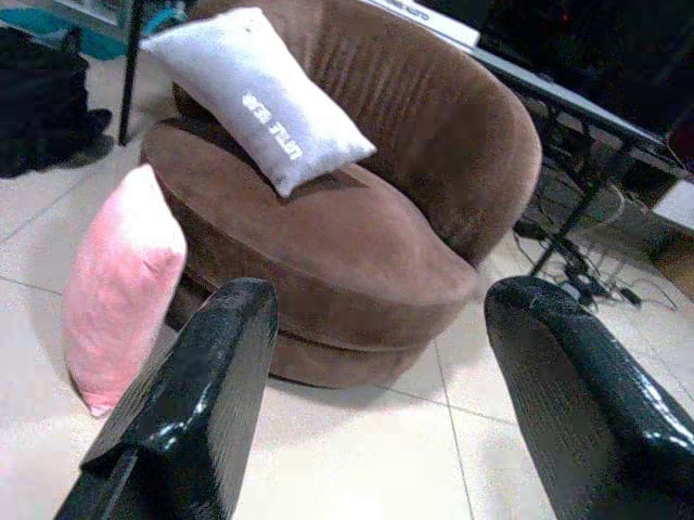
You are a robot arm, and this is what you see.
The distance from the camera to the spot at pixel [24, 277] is 93 centimetres.
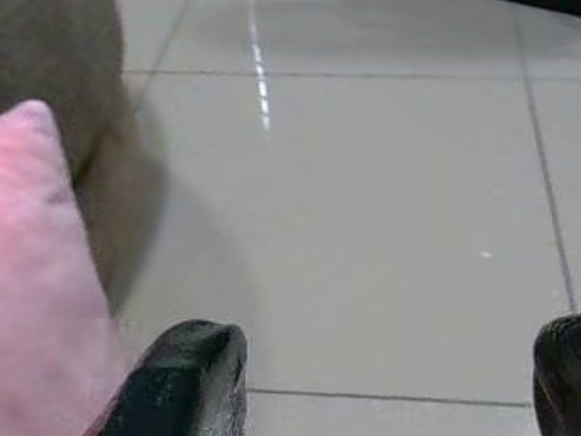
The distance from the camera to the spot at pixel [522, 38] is 108 centimetres.
